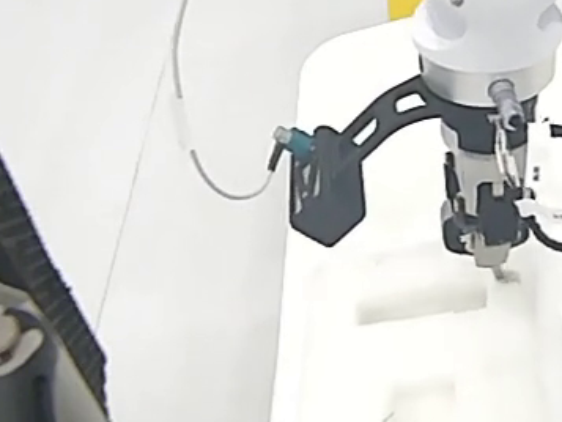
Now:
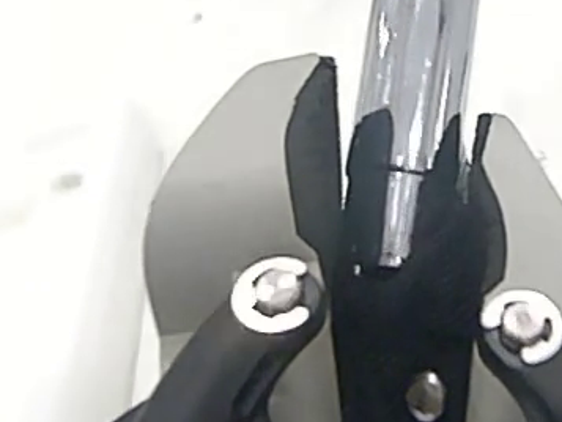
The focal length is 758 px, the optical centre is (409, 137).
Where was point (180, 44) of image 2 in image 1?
hidden
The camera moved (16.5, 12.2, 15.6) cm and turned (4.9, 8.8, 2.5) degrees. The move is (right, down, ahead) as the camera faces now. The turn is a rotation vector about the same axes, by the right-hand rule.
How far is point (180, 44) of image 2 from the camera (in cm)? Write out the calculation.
In image 1: hidden, so can't triangulate
Depth by eye ≈ 50.5 cm
